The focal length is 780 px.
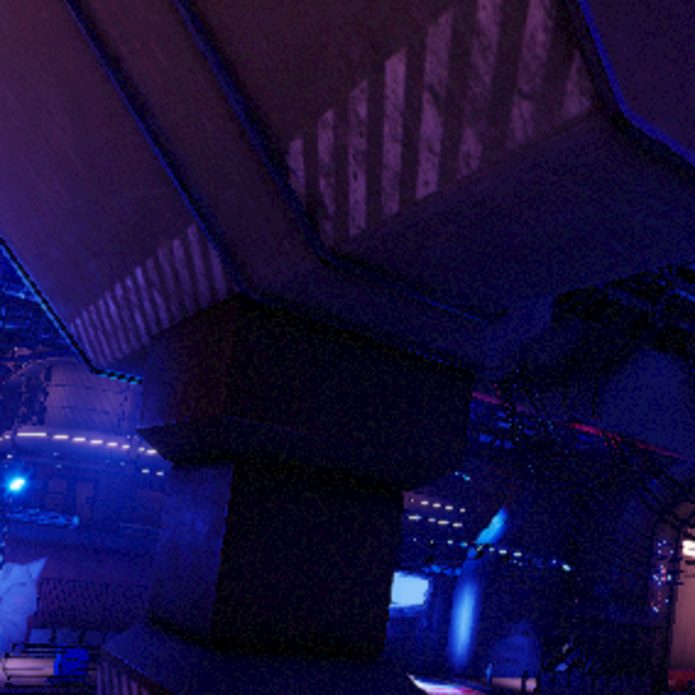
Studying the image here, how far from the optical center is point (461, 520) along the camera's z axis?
147ft

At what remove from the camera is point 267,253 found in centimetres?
700

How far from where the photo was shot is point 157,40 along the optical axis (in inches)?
260

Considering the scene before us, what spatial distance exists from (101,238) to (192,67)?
11.5 ft

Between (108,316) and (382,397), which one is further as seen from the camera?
(108,316)

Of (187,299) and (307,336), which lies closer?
(307,336)

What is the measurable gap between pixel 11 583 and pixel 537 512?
24409 mm

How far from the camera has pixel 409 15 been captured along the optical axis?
15.4 ft

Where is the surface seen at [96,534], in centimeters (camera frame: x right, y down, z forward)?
(-937, 725, 2931)

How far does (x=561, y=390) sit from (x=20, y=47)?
10513 mm

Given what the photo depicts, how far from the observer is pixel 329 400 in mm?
8045

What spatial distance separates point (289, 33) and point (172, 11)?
1.25m

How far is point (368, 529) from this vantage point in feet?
28.2

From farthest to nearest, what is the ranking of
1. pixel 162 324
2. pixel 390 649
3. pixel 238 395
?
pixel 390 649 > pixel 162 324 > pixel 238 395

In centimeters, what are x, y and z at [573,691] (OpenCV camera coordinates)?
(1037, 1577, 3281)

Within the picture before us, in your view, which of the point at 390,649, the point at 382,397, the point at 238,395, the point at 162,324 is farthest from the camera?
the point at 390,649

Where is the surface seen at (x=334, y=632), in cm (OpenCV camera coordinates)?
(-15, 316, 817)

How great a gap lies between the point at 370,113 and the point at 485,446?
1182 inches

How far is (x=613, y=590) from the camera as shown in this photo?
3674cm

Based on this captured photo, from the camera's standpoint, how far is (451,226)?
18.0 feet

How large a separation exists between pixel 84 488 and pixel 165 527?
29138 mm

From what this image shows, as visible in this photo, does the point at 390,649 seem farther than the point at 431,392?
Yes

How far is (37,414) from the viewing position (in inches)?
1482
